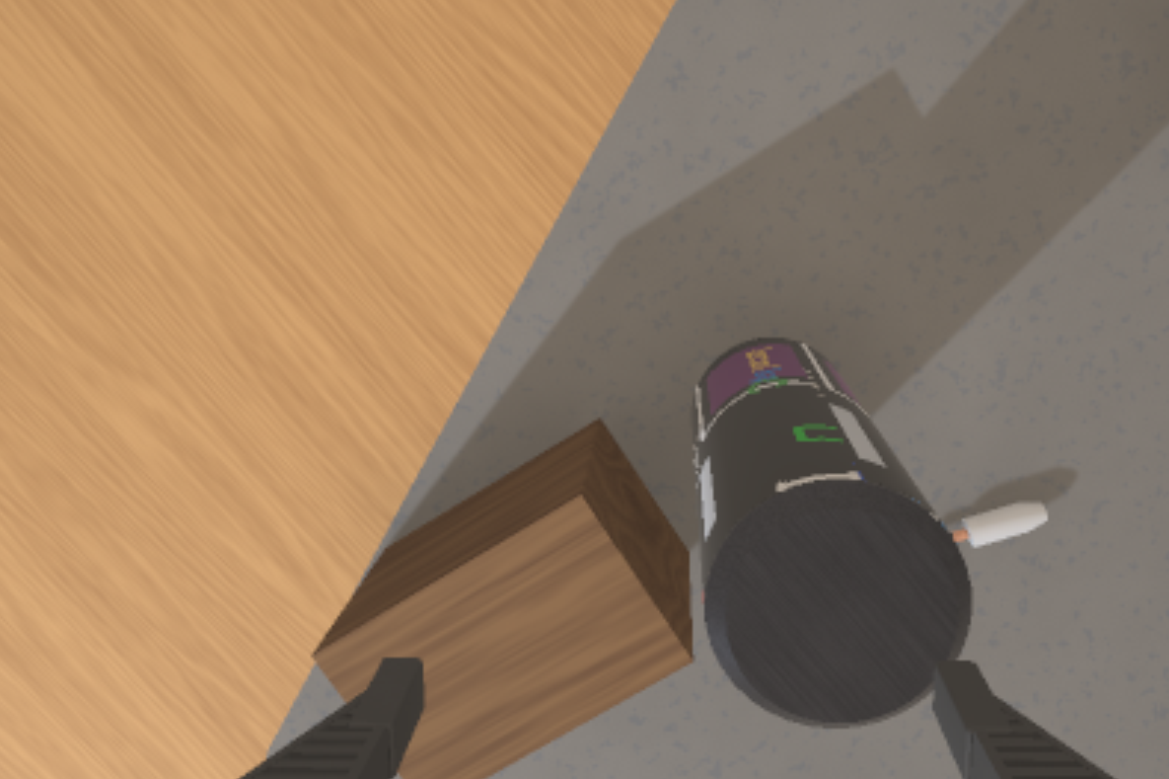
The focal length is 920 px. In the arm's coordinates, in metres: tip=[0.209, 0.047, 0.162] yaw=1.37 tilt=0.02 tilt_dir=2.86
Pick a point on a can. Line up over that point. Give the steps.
Can: at (818, 546)
Where the gripper would land: (674, 408)
Gap right in the image ~ 0.028 m
Gap up in the image ~ 0.014 m (measured in the arm's xy plane; from this camera angle, the point appears below the landing spot)
Image right, in the arm's axes = (cos(yaw), sin(yaw)) = (cos(1.37), sin(1.37)) = (0.199, 0.980)
Image up, in the arm's axes = (-sin(yaw), cos(yaw)) = (-0.980, 0.199)
Move = gap right * image right + gap up * image up = 0.028 * (0.199, 0.980) + 0.014 * (-0.980, 0.199) = (-0.008, 0.030) m
New position = tip + move = (0.209, 0.047) + (-0.008, 0.030) = (0.201, 0.077) m
Distance to move = sqrt((-0.008)**2 + 0.030**2) = 0.031 m
Lined up before moving (within 0.02 m)? 0.031 >= 0.02, so no
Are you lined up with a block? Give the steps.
Block: at (522, 611)
Where the gripper would land: (674, 408)
Gap right in the image ~ -0.042 m
Gap up in the image ~ -0.037 m
Image right, in the arm's axes = (cos(yaw), sin(yaw)) = (cos(1.37), sin(1.37)) = (0.199, 0.980)
Image up, in the arm's axes = (-sin(yaw), cos(yaw)) = (-0.980, 0.199)
Move = gap right * image right + gap up * image up = -0.042 * (0.199, 0.980) + (-0.037) * (-0.980, 0.199) = (0.028, -0.049) m
New position = tip + move = (0.209, 0.047) + (0.028, -0.049) = (0.237, -0.002) m
Distance to move = sqrt(0.028**2 + (-0.049)**2) = 0.056 m
Lined up (within 0.02 m)? 0.056 >= 0.02, so no
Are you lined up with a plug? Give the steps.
Plug: at (1001, 522)
Where the gripper would land: (674, 408)
Gap right in the image ~ 0.109 m
Gap up in the image ~ -0.037 m
Image right, in the arm's axes = (cos(yaw), sin(yaw)) = (cos(1.37), sin(1.37)) = (0.199, 0.980)
Image up, in the arm's axes = (-sin(yaw), cos(yaw)) = (-0.980, 0.199)
Move = gap right * image right + gap up * image up = 0.109 * (0.199, 0.980) + (-0.037) * (-0.980, 0.199) = (0.058, 0.099) m
New position = tip + move = (0.209, 0.047) + (0.058, 0.099) = (0.267, 0.146) m
Distance to move = sqrt(0.058**2 + 0.099**2) = 0.115 m
Lined up (within 0.02 m)? 0.115 >= 0.02, so no
